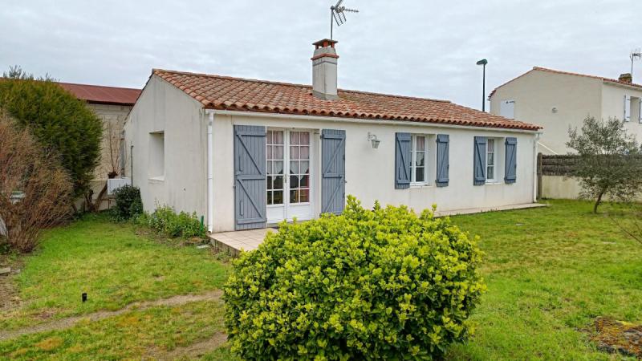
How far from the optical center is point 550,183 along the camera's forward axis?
16469mm

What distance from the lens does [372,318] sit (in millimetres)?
2637

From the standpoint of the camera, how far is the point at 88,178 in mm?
11055

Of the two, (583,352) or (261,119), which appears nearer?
(583,352)

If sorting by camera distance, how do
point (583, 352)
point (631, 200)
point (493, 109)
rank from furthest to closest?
point (493, 109), point (631, 200), point (583, 352)

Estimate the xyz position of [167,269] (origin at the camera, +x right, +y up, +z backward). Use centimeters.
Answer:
(-224, -129, -637)

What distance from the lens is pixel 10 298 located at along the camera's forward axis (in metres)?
5.12

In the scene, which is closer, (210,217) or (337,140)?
(210,217)

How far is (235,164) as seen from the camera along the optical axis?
8312 mm

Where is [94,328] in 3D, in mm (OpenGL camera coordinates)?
(-2166, -1414, -4168)

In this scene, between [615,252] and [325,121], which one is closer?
[615,252]

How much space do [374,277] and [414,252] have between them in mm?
367

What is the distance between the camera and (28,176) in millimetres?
7844

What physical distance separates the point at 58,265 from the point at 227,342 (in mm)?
4186

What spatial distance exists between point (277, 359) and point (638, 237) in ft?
25.9

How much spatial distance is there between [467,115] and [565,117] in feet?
27.0

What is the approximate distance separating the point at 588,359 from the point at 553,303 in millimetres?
1324

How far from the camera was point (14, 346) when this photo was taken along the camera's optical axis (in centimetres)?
378

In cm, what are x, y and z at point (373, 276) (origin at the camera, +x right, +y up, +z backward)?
(32, -59, -266)

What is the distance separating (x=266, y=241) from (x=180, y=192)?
254 inches

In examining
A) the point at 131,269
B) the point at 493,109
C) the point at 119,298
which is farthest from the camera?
the point at 493,109

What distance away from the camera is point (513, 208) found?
1310 cm

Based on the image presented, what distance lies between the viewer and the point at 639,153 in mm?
11953
